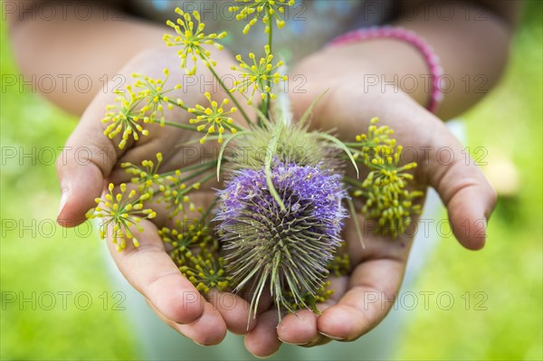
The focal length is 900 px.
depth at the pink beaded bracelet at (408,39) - 36 cm
